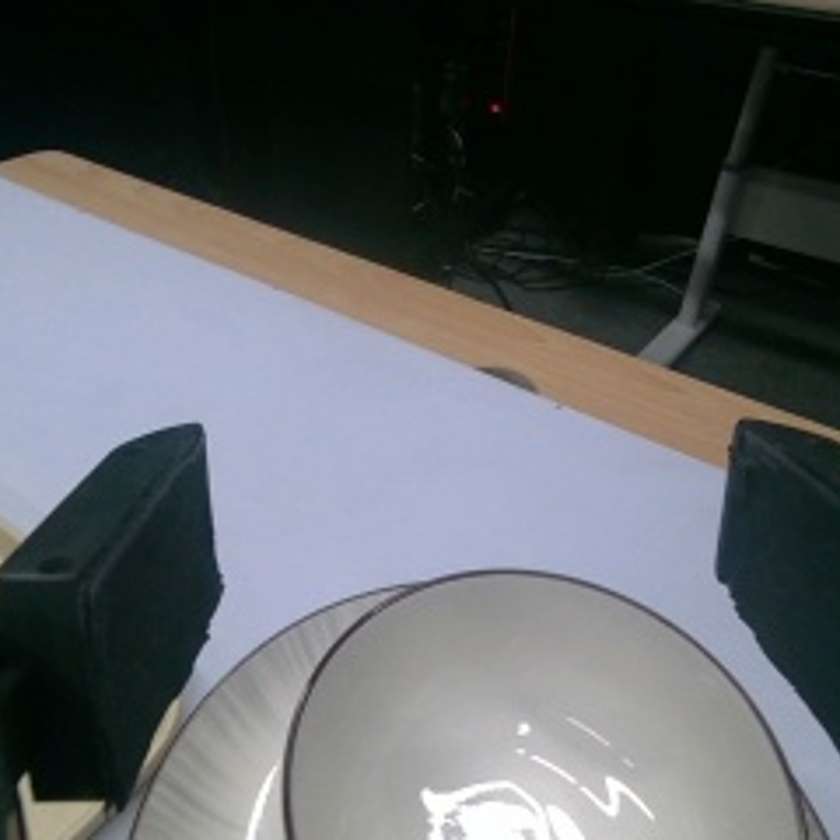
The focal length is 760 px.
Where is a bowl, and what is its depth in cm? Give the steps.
Location: (533, 736)
Opposite edges: (299, 705), (754, 705)
Apparent span = 754 - 299 = 455 px
True span ≈ 10.7 cm
Depth = focal length · true span / apparent span = 760 · 10.7 / 455 = 17.9 cm
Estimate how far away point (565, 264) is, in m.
1.875
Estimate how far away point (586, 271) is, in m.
1.833
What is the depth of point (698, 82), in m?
1.552
